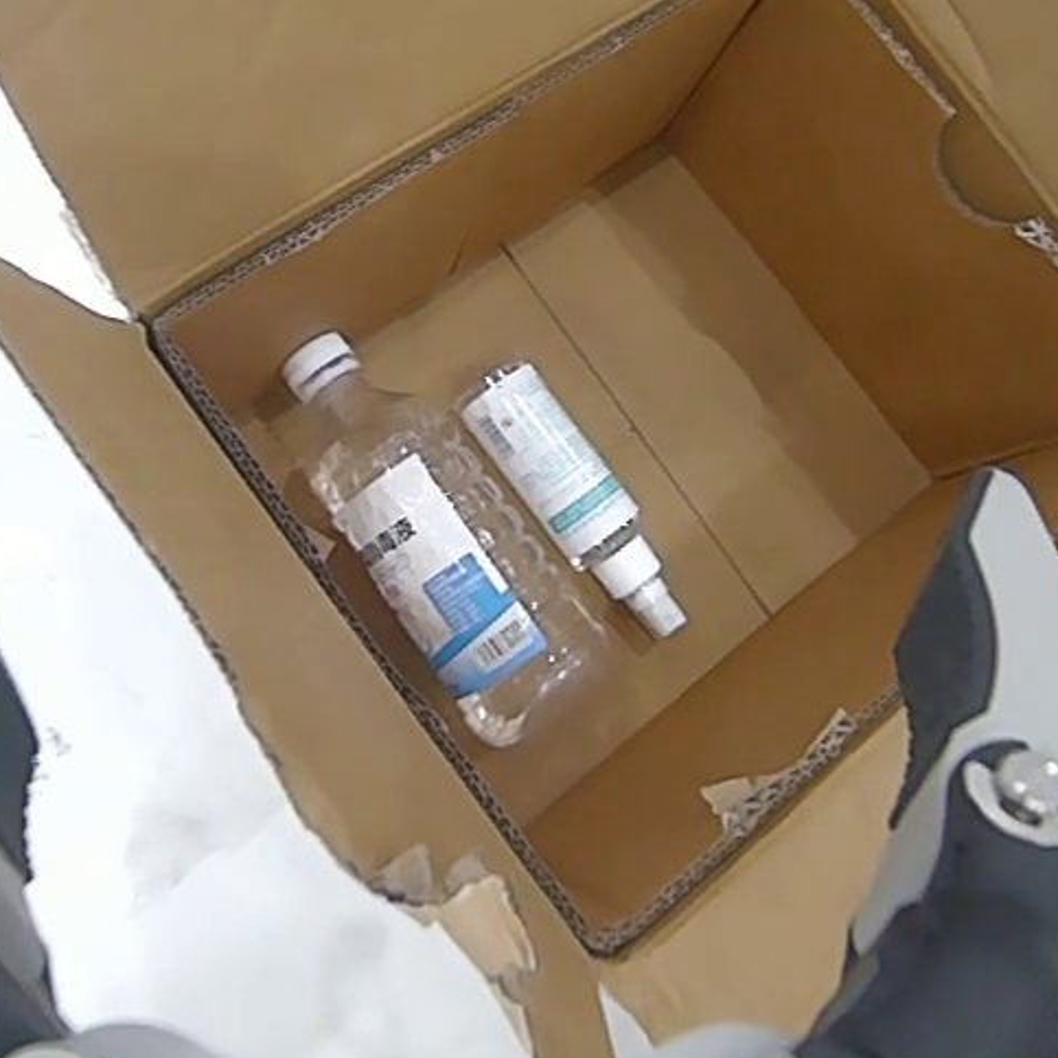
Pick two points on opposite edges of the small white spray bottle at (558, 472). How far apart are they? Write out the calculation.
Physical size: about 14.0 cm
Edges: (486, 377), (677, 631)
Size in the image = sqrt((677 - 486)^2 + (631 - 377)^2) = 318 px
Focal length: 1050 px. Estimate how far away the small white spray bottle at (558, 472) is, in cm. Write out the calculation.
Distance from the camera = focal length * physical size / size in the image = 1050 * 14.0 / 318 = 46.2 cm
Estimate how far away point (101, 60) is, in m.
0.265
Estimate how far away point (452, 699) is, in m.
0.445
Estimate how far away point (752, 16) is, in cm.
44.1
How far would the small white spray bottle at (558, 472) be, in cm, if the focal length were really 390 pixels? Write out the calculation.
Distance from the camera = focal length * physical size / size in the image = 390 * 14.0 / 318 = 17.2 cm
